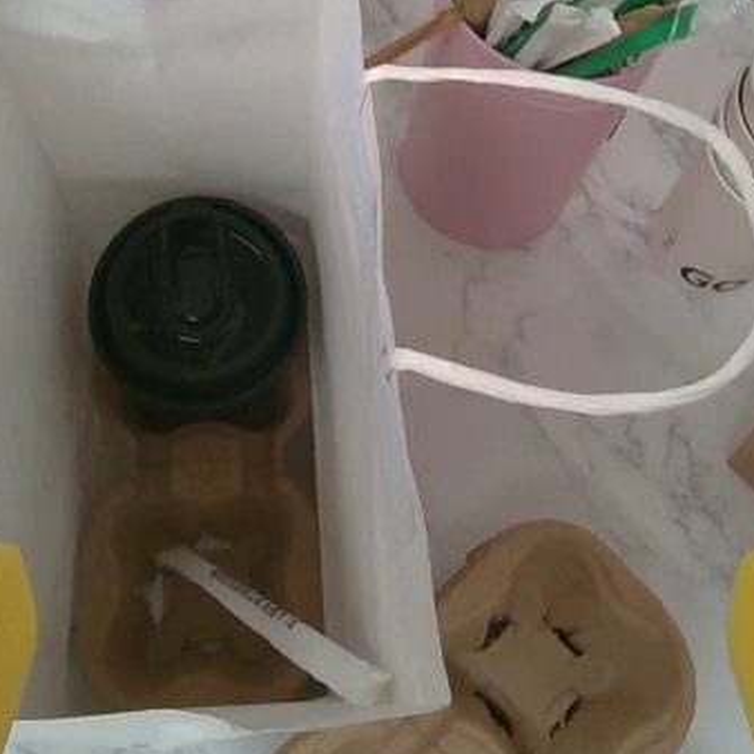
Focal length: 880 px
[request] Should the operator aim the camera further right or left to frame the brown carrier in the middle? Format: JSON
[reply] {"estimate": "left"}
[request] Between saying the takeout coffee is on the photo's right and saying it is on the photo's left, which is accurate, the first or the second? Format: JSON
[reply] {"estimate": "the second"}
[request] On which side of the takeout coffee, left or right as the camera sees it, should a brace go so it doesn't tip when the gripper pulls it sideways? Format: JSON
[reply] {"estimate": "right"}
